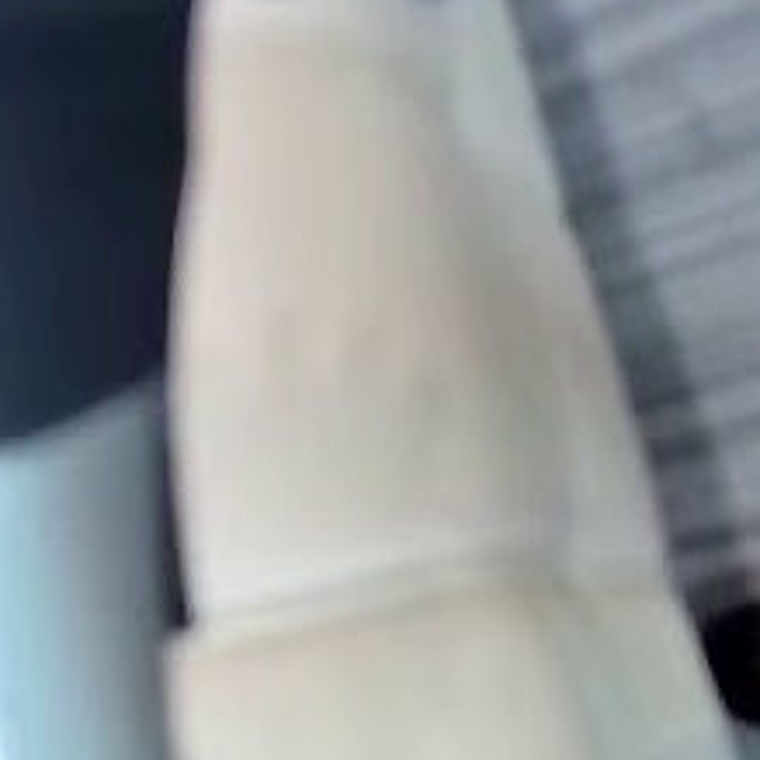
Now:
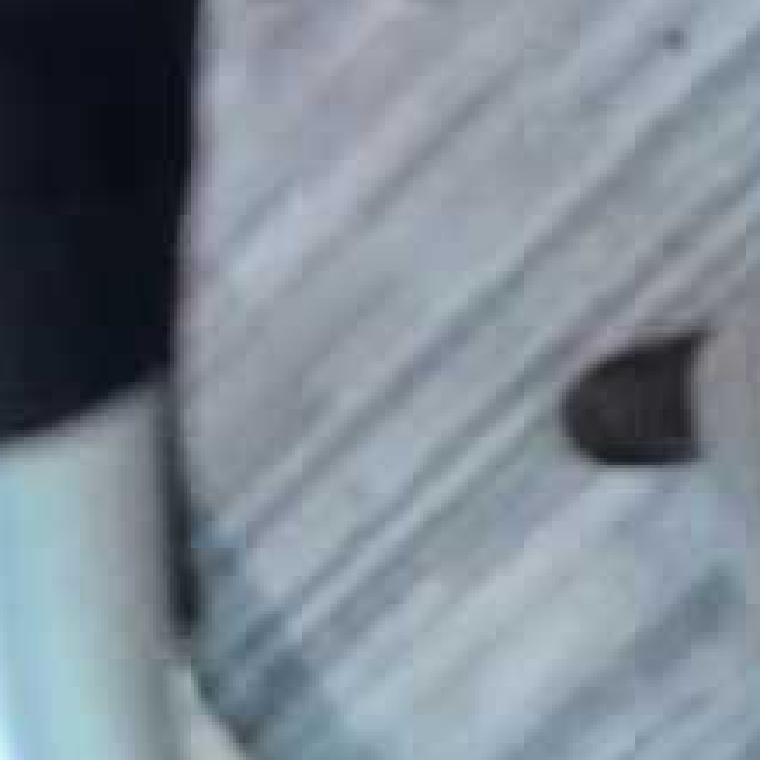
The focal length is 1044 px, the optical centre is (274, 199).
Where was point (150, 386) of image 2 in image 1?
on the gripper
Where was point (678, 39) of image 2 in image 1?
out of view
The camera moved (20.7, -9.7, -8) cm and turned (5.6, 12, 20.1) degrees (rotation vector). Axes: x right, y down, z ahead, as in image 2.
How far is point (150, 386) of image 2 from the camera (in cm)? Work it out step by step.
Match in image 1: it moves with the camera, so can't triangulate
Depth by eye ≈ 7.0 cm
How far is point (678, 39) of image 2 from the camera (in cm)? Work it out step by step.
Match in image 1: out of view, so can't triangulate
Depth by eye ≈ 58.7 cm
